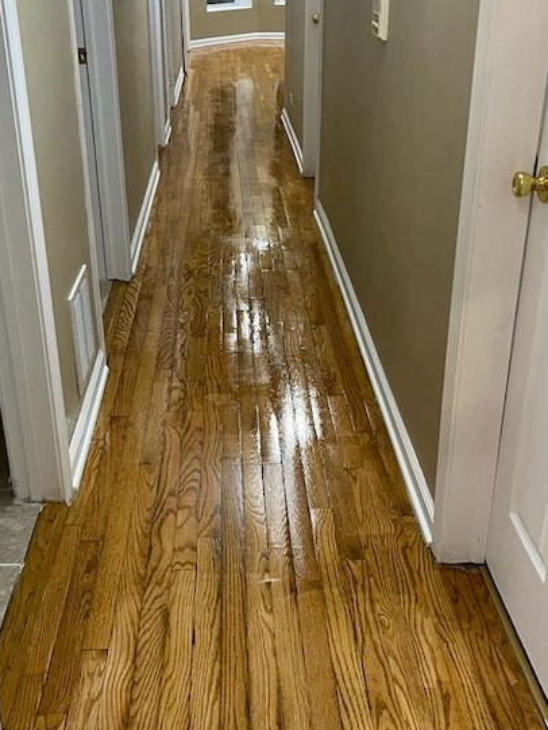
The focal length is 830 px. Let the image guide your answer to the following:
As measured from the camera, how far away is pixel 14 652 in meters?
1.71

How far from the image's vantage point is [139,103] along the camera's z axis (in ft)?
13.5

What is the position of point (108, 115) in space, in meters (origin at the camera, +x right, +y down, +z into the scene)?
(-0.64, -0.96, 3.18)

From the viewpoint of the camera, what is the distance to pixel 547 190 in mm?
1476

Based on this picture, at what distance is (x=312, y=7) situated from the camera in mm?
4476

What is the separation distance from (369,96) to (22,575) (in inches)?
70.5

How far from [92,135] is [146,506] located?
166 centimetres

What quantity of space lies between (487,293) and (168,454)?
1.11 metres

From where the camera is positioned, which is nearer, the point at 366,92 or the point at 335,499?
the point at 335,499

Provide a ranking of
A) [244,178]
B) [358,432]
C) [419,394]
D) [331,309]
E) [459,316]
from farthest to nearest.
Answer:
[244,178] → [331,309] → [358,432] → [419,394] → [459,316]

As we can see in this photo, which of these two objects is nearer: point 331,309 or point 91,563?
point 91,563

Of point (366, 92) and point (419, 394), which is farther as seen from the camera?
point (366, 92)

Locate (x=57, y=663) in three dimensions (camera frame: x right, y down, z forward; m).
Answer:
(-0.44, 0.60, 1.69)

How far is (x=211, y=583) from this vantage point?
1908 millimetres

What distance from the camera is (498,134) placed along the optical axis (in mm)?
1515

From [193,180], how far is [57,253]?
10.3ft

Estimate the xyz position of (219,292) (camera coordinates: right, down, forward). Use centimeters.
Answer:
(-23, -31, 352)

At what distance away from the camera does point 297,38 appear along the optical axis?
5.25m

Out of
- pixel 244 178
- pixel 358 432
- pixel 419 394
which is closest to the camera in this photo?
pixel 419 394

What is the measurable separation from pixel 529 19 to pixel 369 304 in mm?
1469

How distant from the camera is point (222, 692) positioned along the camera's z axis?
163 centimetres

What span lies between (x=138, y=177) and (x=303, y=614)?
2769mm

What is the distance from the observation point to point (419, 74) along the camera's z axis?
2015mm
